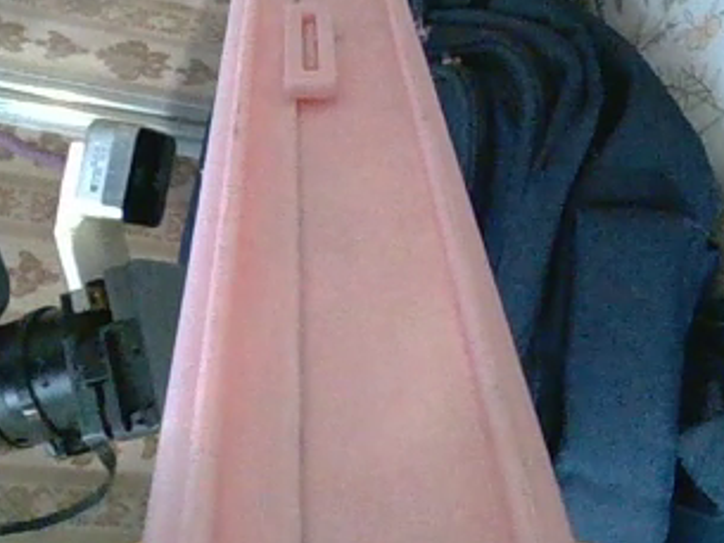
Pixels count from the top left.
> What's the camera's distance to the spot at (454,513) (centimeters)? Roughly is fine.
6 centimeters
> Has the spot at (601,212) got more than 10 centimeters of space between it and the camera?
yep
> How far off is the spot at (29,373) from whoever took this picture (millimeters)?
375 millimeters
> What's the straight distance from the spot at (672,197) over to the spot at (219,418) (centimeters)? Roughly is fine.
28 centimeters
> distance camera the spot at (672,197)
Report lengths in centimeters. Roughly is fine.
32 centimeters
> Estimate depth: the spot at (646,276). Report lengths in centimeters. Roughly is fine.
30 centimeters
